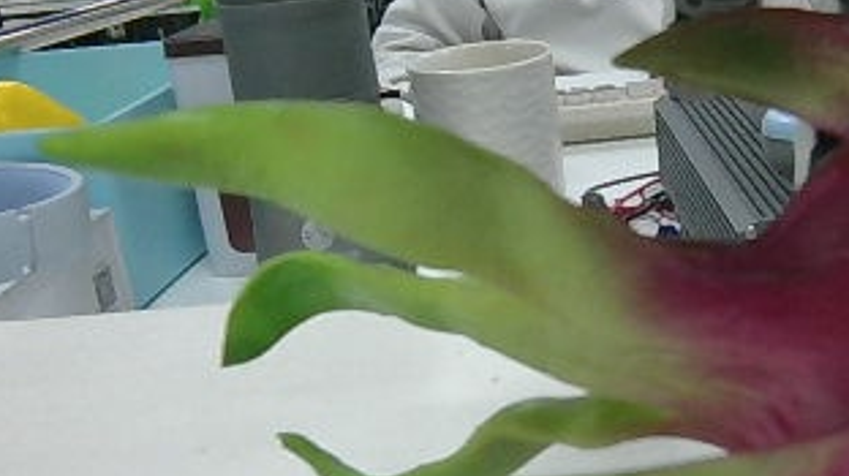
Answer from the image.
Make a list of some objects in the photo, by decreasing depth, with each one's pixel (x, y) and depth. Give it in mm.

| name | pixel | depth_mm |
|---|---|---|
| white keyboard | [591, 107] | 876 |
| white cup | [499, 96] | 696 |

